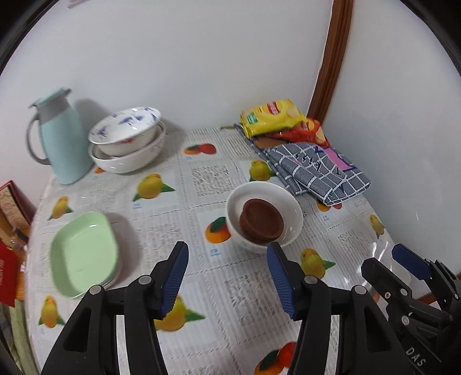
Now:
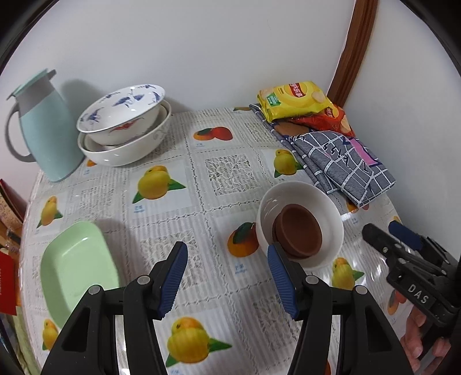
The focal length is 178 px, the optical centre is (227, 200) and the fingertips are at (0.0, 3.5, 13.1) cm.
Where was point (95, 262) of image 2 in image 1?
[99, 244]
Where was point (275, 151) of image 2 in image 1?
[251, 162]
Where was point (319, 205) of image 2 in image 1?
[282, 201]
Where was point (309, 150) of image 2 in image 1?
[280, 158]
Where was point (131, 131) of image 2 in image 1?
[133, 145]
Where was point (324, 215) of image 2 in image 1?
[287, 208]
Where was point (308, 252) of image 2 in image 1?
[270, 235]
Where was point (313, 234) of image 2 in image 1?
[276, 223]
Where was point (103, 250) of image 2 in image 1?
[107, 234]
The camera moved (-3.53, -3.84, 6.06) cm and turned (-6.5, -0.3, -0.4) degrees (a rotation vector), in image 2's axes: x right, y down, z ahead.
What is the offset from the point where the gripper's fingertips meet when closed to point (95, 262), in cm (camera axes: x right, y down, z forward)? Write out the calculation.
Same point in image 1: (99, 244)
Lens distortion: too large to triangulate
Estimated depth ≈ 17.8 cm
Right of the camera ≈ -17.7 cm
Down from the camera ≈ 8.2 cm
Offset = (right, down, depth) − fingertips = (-17.7, 8.2, 17.8) − (0.0, 3.5, 13.1) = (-17.7, 4.7, 4.7) cm
Would closing now pinch that exact spot? no
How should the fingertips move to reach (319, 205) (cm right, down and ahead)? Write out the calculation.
Same point in image 1: (282, 201)
Lens distortion: too large to triangulate
Estimated depth ≈ 22.8 cm
Right of the camera ≈ 13.1 cm
Down from the camera ≈ 0.6 cm
Offset = (right, down, depth) − fingertips = (13.1, 0.6, 22.8) − (0.0, 3.5, 13.1) = (13.1, -2.9, 9.7) cm
Would closing now pinch that exact spot? no
